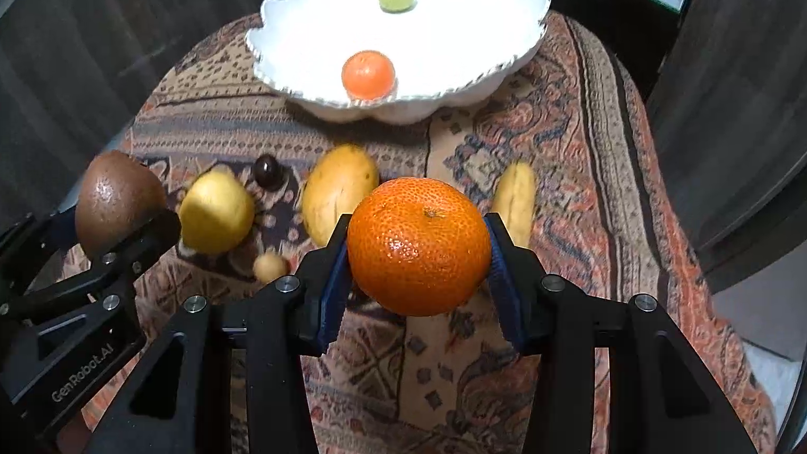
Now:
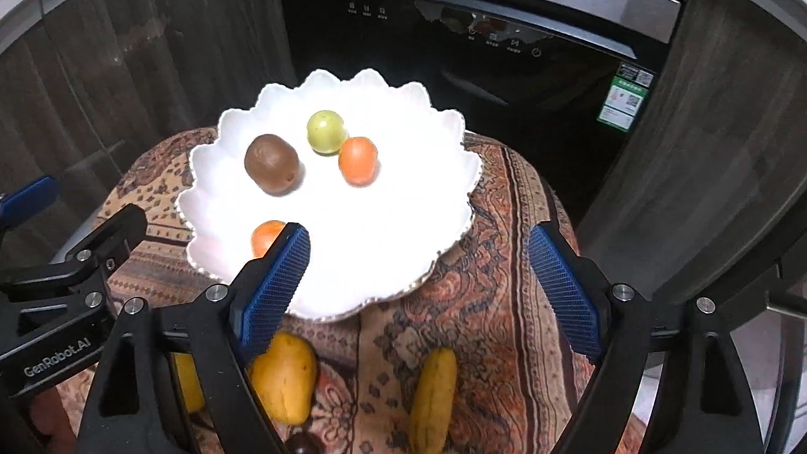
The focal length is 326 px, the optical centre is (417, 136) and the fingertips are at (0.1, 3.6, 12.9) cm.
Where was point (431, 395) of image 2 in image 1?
[510, 203]
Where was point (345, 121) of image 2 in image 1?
out of view
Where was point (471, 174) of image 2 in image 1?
[539, 6]
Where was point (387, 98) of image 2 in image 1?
out of view
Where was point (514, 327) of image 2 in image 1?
[588, 158]
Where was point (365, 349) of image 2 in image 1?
[434, 170]
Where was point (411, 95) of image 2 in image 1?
out of view
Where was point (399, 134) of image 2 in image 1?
out of view
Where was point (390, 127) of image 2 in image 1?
out of view
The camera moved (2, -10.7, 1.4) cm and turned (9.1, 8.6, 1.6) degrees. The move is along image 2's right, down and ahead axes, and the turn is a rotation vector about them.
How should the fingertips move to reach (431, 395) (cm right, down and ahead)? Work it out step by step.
Match in image 1: (510, 203)
Lens distortion: too large to triangulate
Depth: about 17.0 cm
Right of the camera: about 0.9 cm
Down from the camera: about 17.6 cm
From the fingertips = (right, down, depth) - fingertips = (0.9, 17.6, 17.0) - (0.1, 3.6, 12.9) = (0.8, 14.0, 4.1) cm
Is that point where the fingertips would close? no
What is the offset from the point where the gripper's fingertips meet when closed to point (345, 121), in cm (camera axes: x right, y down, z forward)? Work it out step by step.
Match in image 1: out of view, so can't triangulate
Depth: about 37.8 cm
Right of the camera: about -8.5 cm
Down from the camera: about -1.8 cm
From the fingertips = (right, down, depth) - fingertips = (-8.5, -1.8, 37.8) - (0.1, 3.6, 12.9) = (-8.6, -5.4, 24.9) cm
Is that point where the fingertips would close? no
